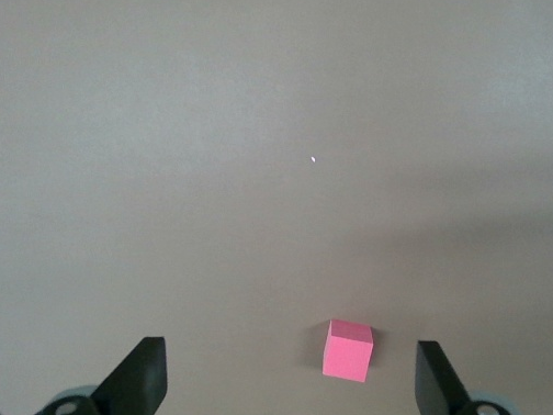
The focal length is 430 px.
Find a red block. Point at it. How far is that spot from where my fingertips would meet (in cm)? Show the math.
Where the fingertips would meet: at (291, 362), depth ≈ 16.4 cm
Red block: at (347, 350), depth ≈ 59.3 cm
Ahead = object depth - fingertip depth = 59.3 - 16.4 = 42.9 cm
Right of the fingertips ≈ 5.1 cm
Down from the fingertips ≈ 14.7 cm
Straight-line distance = √(ahead² + right² + down²) = √(42.9² + 5.1² + 14.7²) = 45.6 cm
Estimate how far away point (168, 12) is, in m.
0.587
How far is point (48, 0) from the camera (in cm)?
58.8
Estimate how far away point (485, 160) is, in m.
0.608
